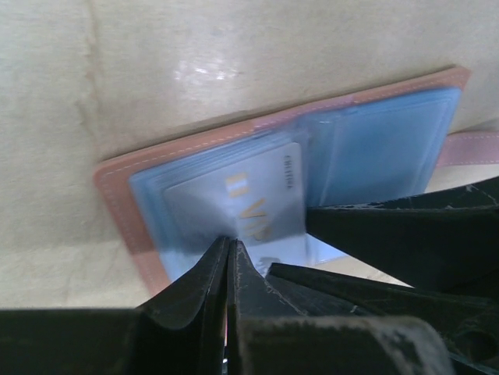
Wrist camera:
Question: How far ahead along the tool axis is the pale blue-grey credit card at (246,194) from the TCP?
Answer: 10mm

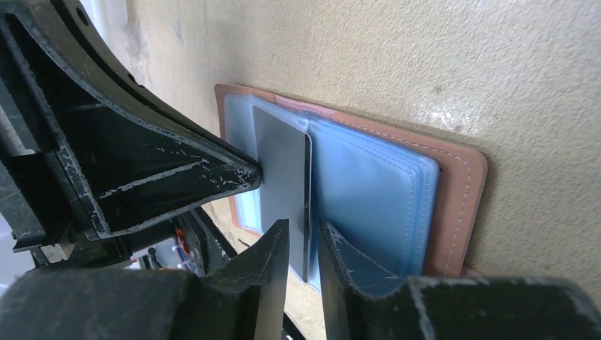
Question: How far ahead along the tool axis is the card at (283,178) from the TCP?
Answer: 24mm

